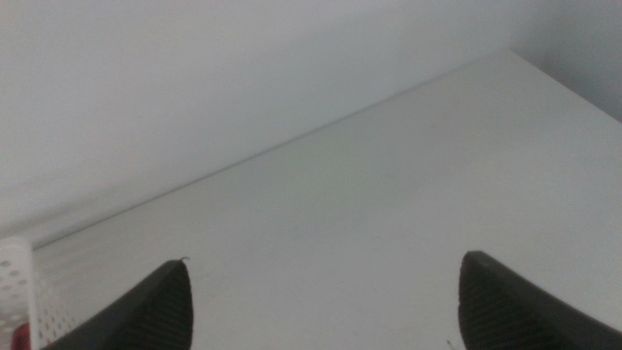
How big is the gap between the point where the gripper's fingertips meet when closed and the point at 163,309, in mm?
43

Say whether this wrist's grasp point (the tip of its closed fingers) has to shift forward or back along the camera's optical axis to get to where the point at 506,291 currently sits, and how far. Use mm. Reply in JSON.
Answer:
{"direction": "back", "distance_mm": 26}

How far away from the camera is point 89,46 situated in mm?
432

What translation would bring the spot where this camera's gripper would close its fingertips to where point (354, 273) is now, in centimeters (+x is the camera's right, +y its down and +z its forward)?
(4.4, 8.9, 41.8)

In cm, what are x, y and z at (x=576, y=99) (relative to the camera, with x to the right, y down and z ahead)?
(43.5, -12.9, 73.5)

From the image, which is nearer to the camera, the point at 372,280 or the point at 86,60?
the point at 86,60

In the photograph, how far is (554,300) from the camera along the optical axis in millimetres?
89

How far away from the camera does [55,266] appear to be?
1.827ft

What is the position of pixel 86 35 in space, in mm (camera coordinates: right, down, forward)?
(-219, -136, 424)

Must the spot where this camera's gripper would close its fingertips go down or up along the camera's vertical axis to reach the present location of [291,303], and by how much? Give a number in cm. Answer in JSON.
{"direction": "down", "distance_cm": 11.9}

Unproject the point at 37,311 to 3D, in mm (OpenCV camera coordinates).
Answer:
(-230, 111, 365)

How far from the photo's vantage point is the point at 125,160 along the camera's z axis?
1.807 ft

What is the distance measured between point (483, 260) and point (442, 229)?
486mm

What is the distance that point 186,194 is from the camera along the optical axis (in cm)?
62.8

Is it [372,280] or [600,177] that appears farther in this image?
[600,177]

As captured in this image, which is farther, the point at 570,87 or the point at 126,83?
the point at 570,87

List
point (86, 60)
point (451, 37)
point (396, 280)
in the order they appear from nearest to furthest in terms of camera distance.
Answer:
point (86, 60) → point (396, 280) → point (451, 37)

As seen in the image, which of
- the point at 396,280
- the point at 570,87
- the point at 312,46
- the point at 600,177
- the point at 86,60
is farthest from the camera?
the point at 570,87

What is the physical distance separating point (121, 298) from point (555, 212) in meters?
0.611

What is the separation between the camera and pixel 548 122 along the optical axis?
701 mm

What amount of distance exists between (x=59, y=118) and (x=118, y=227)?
0.182 meters

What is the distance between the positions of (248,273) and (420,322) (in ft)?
0.690

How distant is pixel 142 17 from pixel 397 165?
1.273 feet

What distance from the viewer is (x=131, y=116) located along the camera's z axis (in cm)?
51.0

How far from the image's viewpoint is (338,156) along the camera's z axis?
0.668 meters

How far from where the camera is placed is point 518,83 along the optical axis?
76.8 cm

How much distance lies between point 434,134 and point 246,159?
29.6 cm
